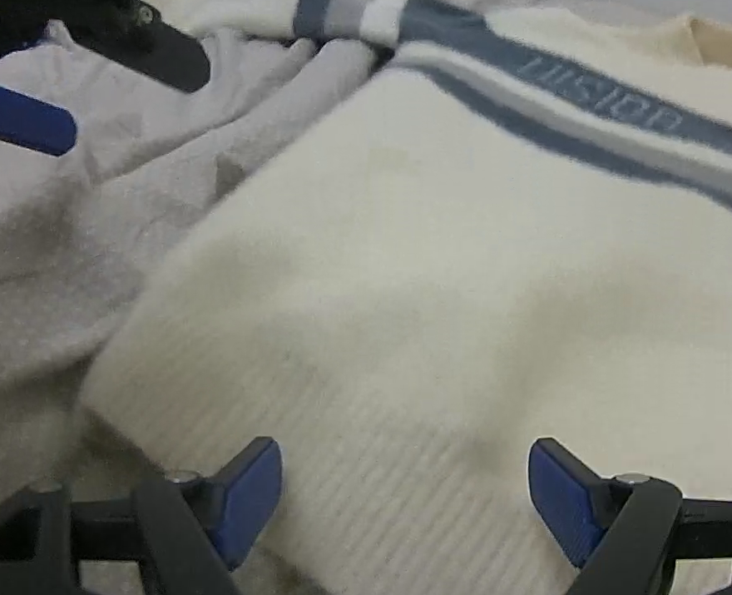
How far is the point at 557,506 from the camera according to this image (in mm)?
113

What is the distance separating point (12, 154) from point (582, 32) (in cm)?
51.6

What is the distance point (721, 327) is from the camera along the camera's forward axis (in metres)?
0.224

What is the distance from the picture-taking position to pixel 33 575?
2.39 inches

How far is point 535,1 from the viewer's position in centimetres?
74.1

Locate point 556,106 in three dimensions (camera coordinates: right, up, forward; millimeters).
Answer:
(125, 127, 383)

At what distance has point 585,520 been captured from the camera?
98mm

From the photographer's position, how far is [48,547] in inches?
2.79

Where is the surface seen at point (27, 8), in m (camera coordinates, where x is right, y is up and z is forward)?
(-0.092, 0.079, 0.137)

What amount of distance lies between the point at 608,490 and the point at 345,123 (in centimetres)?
27.5

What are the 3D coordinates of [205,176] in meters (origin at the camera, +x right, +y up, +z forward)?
(-0.086, 0.065, 0.319)

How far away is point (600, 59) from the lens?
19.85 inches

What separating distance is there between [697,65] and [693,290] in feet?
1.380

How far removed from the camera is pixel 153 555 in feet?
0.234

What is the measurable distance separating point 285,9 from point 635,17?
465 mm

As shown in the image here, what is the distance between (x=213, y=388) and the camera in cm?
18.8
